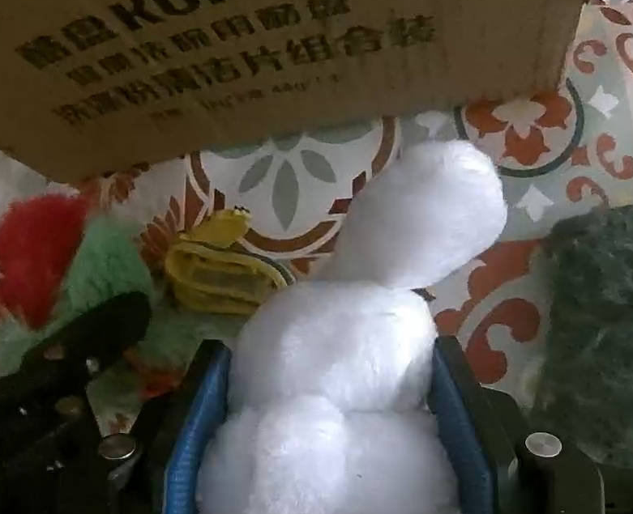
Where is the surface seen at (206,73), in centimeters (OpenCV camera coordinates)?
(-3.5, -5.7, 14.5)

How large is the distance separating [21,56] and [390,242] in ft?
0.398

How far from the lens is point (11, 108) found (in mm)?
151

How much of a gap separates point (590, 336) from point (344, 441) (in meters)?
0.087

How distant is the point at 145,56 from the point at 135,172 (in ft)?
0.301

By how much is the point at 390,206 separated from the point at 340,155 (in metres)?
0.085

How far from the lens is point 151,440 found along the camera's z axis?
0.082 metres

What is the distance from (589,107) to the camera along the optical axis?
16.3 cm

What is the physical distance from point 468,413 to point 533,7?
0.349 ft

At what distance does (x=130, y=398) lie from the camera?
0.179 meters

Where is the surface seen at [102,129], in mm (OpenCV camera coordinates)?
(-83, -48, 176)

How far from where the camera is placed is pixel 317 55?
0.139m

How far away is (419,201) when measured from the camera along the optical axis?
106 mm

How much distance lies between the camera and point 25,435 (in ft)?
0.314

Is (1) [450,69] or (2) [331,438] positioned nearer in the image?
(2) [331,438]

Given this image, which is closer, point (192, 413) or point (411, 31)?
point (192, 413)

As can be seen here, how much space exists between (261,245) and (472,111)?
0.096m

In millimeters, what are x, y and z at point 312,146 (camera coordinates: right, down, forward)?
(-2, -43, 194)

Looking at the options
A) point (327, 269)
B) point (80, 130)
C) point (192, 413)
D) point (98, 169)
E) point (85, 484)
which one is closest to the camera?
point (85, 484)

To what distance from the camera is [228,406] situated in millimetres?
104

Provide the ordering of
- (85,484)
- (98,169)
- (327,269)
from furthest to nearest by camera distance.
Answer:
(98,169) > (327,269) > (85,484)

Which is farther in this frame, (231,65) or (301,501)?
(231,65)

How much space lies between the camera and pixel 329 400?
0.098m
